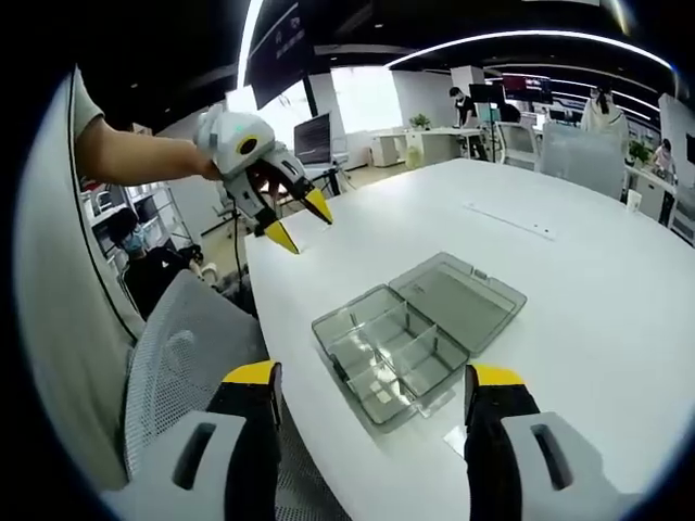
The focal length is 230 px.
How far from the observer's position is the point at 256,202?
0.240 meters

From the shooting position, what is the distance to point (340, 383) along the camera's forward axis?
0.830 feet

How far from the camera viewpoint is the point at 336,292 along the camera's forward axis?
0.403 m

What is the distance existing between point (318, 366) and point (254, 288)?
0.278m

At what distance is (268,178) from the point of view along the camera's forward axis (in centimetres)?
27.1

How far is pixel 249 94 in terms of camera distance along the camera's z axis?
289.6 centimetres

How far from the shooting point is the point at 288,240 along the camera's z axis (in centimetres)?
25.3

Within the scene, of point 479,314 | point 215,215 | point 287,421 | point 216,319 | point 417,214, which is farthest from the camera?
point 215,215

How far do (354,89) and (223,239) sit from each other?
3.971 meters

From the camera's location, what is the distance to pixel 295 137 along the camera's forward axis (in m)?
1.003

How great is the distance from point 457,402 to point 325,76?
204.42 inches

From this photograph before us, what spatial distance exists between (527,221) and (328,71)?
195.58 inches

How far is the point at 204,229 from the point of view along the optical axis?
12.117 feet

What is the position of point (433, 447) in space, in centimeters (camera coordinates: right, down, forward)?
(6.8, 18.1, 16.5)

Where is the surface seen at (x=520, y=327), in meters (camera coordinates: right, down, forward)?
(0.212, 0.085, 0.252)

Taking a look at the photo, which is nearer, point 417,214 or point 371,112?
point 417,214

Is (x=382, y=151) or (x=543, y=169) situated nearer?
(x=543, y=169)

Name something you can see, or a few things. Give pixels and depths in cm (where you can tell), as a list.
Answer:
- white table (608, 315)
- chair (178, 358): 20.5 cm
- see-through grey box (418, 337)
